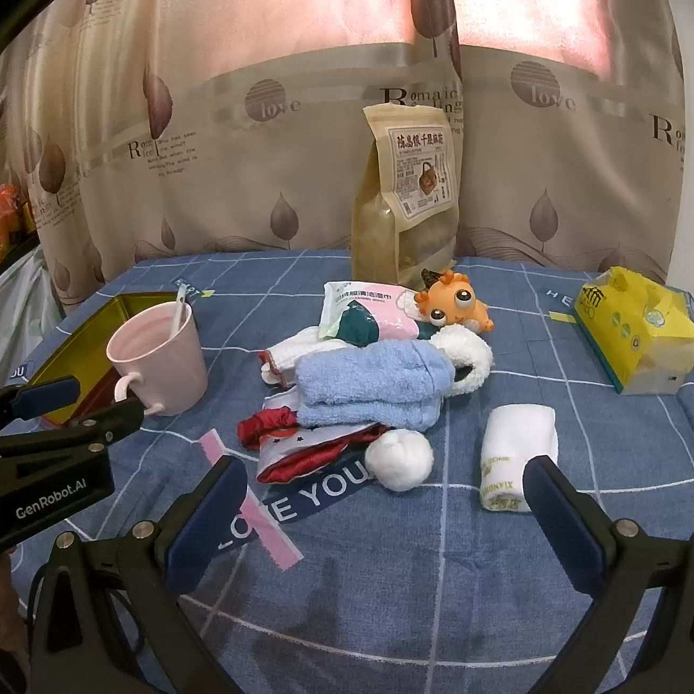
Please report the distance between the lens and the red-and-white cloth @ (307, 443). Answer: 20.7 cm
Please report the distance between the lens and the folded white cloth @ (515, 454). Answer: 20.4 cm
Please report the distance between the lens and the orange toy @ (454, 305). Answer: 29.5 cm
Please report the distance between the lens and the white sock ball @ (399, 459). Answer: 19.9 cm
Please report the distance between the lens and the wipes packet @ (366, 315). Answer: 30.3 cm
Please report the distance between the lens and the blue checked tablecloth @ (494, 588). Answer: 15.4 cm
